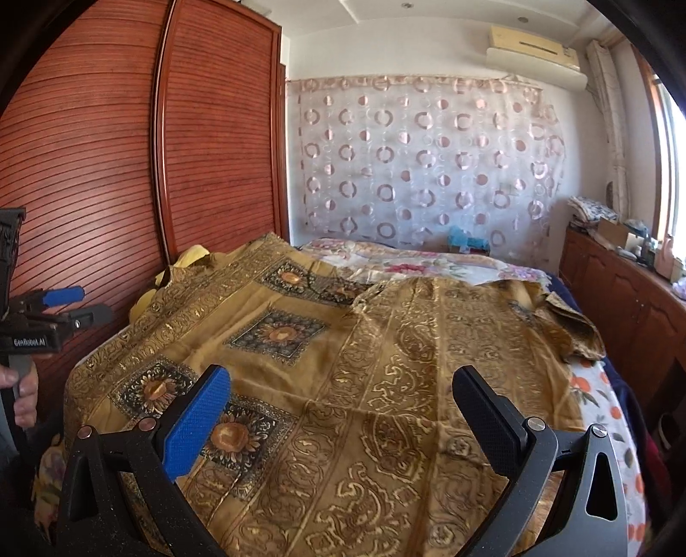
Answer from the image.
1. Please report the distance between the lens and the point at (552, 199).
1.50 m
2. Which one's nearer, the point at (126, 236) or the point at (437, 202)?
the point at (126, 236)
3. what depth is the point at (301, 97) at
1.88 m
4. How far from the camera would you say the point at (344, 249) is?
1.45 m
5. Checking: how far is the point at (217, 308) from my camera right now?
0.36 m
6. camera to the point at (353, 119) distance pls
1.84 m
